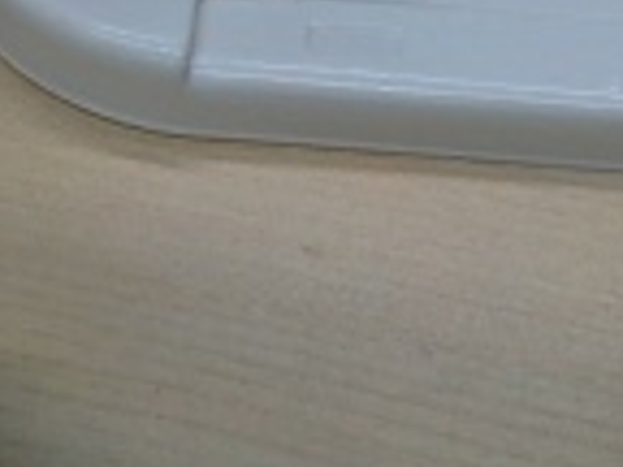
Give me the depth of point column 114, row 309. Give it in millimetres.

107

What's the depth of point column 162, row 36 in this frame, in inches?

4.4

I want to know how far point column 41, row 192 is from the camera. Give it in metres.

0.114

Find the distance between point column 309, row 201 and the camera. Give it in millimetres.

116

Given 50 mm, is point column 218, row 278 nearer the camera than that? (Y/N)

N.

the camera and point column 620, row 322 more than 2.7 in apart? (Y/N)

Y.

